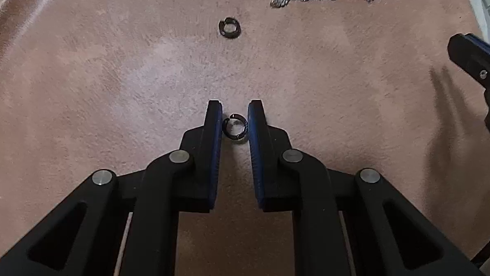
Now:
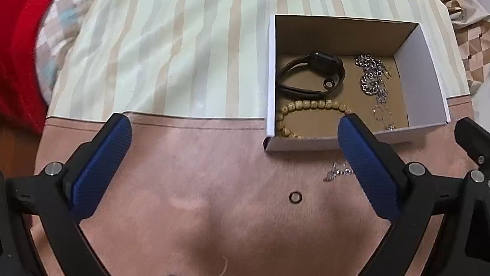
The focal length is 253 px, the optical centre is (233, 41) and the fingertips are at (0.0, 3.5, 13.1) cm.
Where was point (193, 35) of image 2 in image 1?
out of view
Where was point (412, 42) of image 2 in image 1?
out of view
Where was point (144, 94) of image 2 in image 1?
out of view
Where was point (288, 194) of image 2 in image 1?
[217, 23]
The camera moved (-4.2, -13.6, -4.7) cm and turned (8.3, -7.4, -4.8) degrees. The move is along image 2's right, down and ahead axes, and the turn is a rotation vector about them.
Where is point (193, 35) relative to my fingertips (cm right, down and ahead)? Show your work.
Match in image 1: out of view, so can't triangulate
Depth by eye: about 31.2 cm
Right of the camera = (x - centre x) * depth / focal length = (193 - 233) * 31.2 / 253 = -4.9 cm
Down from the camera = (y - centre y) * depth / focal length = (35 - 41) * 31.2 / 253 = -0.7 cm
From the fingertips = (right, down, depth) - fingertips = (-4.9, -0.7, 31.2) - (0.0, 3.5, 13.1) = (-4.9, -4.2, 18.1) cm
Would the fingertips close on that exact spot? no
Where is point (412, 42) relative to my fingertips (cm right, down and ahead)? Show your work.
Match in image 1: out of view, so can't triangulate
Depth by eye: about 24.3 cm
Right of the camera: about 21.0 cm
Down from the camera: about 0.2 cm
From the fingertips = (right, down, depth) - fingertips = (21.0, 0.2, 24.3) - (0.0, 3.5, 13.1) = (21.0, -3.3, 11.2) cm
Would the fingertips close on that exact spot? no
